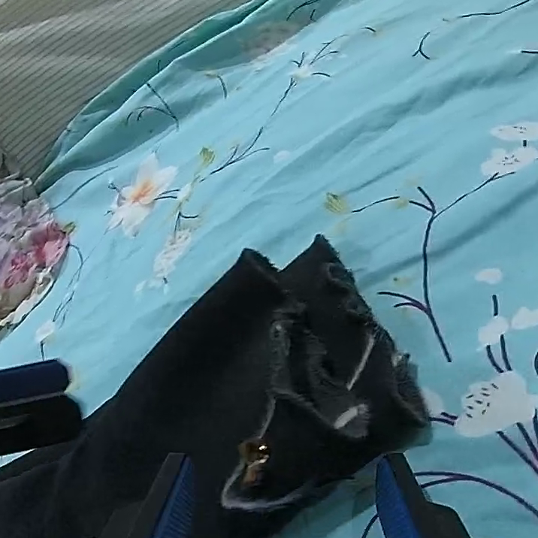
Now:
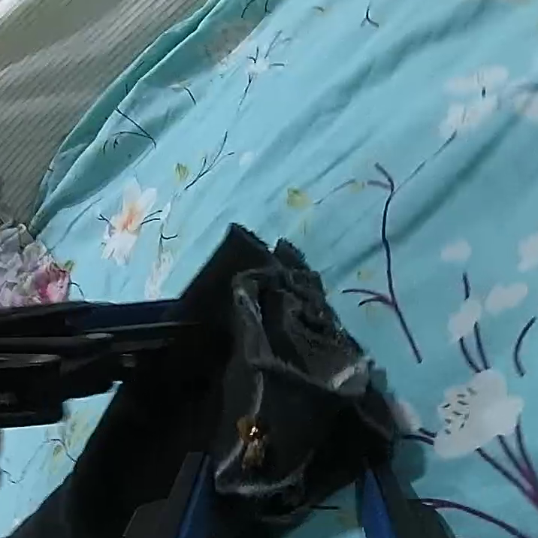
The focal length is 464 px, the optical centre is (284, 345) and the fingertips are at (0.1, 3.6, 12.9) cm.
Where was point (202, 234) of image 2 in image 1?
[227, 221]
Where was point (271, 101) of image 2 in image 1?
[313, 107]
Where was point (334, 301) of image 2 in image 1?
[369, 299]
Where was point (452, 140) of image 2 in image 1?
[493, 179]
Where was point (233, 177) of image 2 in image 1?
[266, 172]
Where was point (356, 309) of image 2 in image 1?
[391, 310]
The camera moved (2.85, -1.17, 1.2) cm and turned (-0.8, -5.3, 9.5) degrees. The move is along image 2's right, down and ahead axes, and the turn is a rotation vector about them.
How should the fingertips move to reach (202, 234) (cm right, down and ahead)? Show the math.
Same point in image 1: (227, 221)
Lens distortion: small
With the camera's turn undone = (227, 221) rotated by (0.8, 5.3, -9.5) degrees = (250, 223)
Disparity in x = 250 - 202 = 48 px
Pixels from centre = 250 - 284 = -34 px
Depth = (focal length · move right - pixels from centre · move ahead) / disparity = (464 · 2.85 - (-34) · 1.2) / 48 = (1322.4 - (-40.8)) / 48 = 1363.2 / 48 = 28.4 cm
Right of the camera ≈ -5.2 cm
Down from the camera ≈ -6.9 cm
Offset = (right, down, depth) - fingertips = (-5.2, -6.9, 28.4) - (0.1, 3.6, 12.9) = (-5.3, -10.5, 15.5) cm
Would closing now pinch that exact spot? no
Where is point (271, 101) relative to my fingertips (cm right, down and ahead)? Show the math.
Same point in image 1: (313, 107)
Lens distortion: large, but it mostly cancels out here
With the camera's turn undone = (313, 107) rotated by (0.8, 5.3, -9.5) degrees = (316, 92)
Disparity in x = 316 - 271 = 45 px
Pixels from centre = 316 - 284 = 32 px
Depth = (focal length · move right - pixels from centre · move ahead) / disparity = (464 · 2.85 - 32 · 1.2) / 45 = (1322.4 - 38.4) / 45 = 1284 / 45 = 28.5 cm
Right of the camera ≈ -0.9 cm
Down from the camera ≈ -16.7 cm
Offset = (right, down, depth) - fingertips = (-0.9, -16.7, 28.5) - (0.1, 3.6, 12.9) = (-1.0, -20.3, 15.6) cm
Would closing now pinch that exact spot? no
